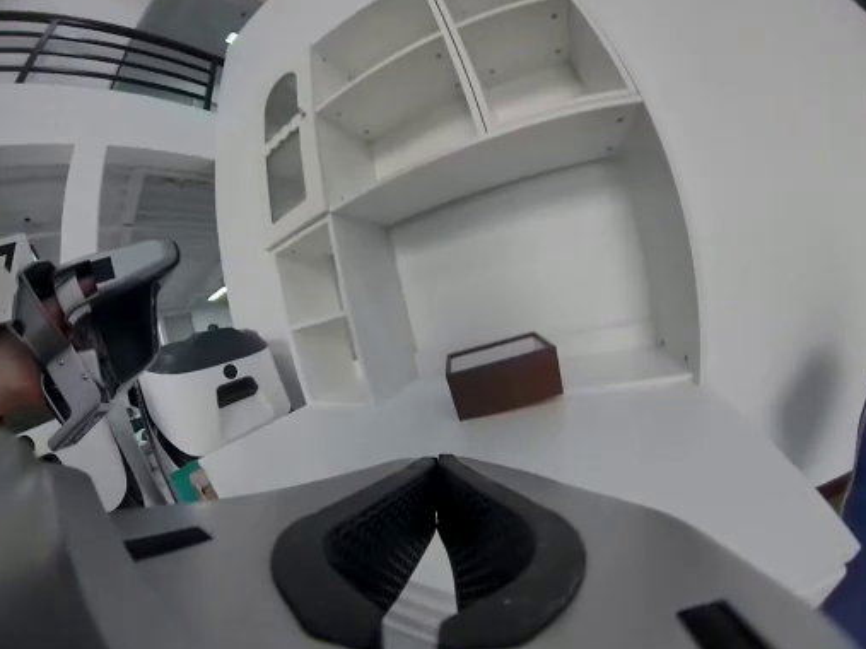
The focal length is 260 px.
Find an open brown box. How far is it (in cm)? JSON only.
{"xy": [504, 373], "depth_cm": 42.5}
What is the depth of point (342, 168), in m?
0.61
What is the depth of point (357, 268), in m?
0.62
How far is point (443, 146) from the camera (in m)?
0.64
